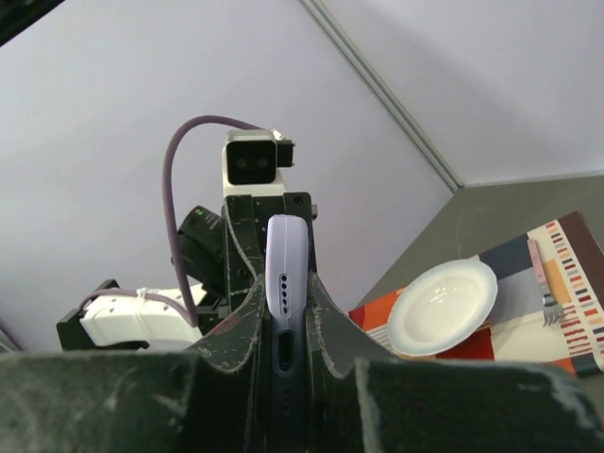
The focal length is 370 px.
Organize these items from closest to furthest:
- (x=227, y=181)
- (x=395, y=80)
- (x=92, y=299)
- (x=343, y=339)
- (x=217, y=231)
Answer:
(x=343, y=339)
(x=227, y=181)
(x=217, y=231)
(x=92, y=299)
(x=395, y=80)

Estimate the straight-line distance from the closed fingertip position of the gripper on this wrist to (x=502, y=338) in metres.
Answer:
0.500

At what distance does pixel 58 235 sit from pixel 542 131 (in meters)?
0.995

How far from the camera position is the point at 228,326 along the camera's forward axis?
3.60 inches

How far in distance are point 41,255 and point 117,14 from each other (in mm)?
529

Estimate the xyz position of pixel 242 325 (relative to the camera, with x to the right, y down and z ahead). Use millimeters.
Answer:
(-15, 24, 92)

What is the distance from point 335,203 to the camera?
0.935 metres

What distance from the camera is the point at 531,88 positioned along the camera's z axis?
0.659 metres

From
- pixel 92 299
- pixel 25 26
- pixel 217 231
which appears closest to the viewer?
pixel 217 231

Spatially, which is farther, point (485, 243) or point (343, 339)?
point (485, 243)

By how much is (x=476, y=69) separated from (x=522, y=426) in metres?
0.829

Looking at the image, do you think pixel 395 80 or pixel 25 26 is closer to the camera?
pixel 25 26

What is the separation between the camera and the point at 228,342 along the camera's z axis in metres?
0.081

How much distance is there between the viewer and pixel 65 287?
0.772m

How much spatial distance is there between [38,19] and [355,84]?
694mm

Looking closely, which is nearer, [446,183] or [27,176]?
[27,176]

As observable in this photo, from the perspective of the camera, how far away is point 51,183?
753 millimetres

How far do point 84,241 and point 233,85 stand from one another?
473 millimetres

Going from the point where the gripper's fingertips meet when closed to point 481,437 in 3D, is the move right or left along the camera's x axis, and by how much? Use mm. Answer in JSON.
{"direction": "right", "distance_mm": 18}

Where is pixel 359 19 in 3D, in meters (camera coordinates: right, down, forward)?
(0.134, -0.493, 0.859)

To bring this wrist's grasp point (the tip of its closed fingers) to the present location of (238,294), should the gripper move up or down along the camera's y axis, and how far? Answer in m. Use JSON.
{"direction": "down", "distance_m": 0.029}

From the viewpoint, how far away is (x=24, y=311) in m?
0.750

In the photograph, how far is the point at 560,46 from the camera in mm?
576

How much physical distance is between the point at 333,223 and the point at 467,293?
0.388 meters

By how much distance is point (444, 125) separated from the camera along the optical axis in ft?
2.949

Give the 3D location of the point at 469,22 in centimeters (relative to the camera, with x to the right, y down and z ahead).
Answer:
(30.2, -37.4, 65.9)

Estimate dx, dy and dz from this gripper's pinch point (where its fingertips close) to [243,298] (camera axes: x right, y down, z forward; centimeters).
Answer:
(-4.0, 3.2, 12.8)
